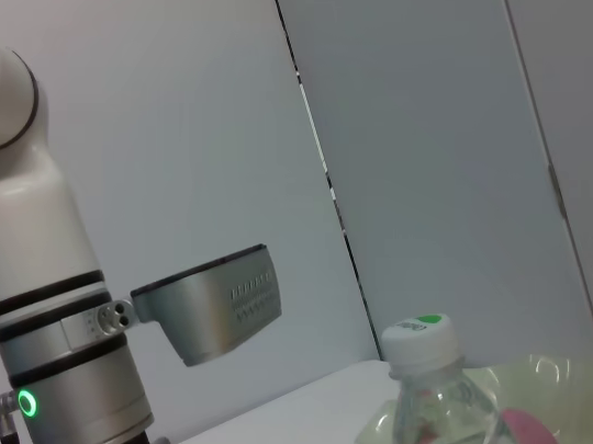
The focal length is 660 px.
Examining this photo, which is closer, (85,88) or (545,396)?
(545,396)

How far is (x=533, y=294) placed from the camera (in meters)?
0.62

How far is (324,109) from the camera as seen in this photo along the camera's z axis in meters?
0.87

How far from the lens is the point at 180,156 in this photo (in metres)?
0.84

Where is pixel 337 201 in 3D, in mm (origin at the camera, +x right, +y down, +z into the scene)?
(57, -29, 910)

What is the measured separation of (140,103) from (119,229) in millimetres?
158

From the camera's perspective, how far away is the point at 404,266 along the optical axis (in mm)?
805

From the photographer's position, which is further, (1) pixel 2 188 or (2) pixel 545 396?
(2) pixel 545 396

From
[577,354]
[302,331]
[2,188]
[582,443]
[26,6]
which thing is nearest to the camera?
[2,188]

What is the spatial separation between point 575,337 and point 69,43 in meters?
0.64

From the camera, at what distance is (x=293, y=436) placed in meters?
0.71

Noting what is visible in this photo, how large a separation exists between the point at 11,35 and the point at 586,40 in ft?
2.03

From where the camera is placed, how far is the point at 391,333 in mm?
285

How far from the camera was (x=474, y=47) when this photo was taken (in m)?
0.59

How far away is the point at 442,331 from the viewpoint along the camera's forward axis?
276 millimetres

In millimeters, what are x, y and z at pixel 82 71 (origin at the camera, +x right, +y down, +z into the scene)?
(-254, -179, 806)

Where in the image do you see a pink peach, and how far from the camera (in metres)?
(532, 441), 0.445 metres

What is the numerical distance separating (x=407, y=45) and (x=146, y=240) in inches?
15.27
